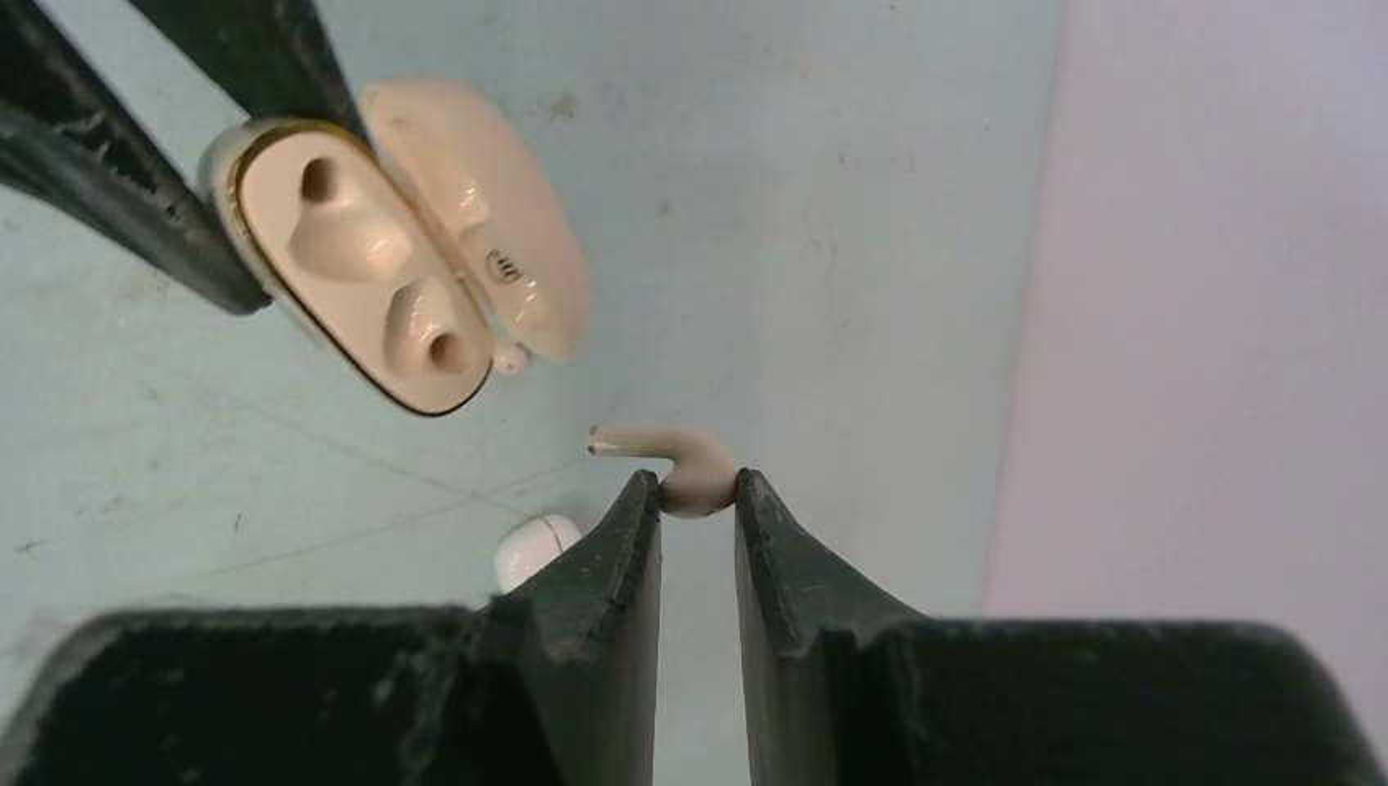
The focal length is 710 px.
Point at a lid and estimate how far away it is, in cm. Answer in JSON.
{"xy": [455, 148], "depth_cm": 9.8}
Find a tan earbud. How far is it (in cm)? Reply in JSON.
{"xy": [701, 482], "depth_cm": 13.7}
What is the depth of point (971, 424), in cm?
61.1
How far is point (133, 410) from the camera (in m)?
0.240
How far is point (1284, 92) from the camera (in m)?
0.459
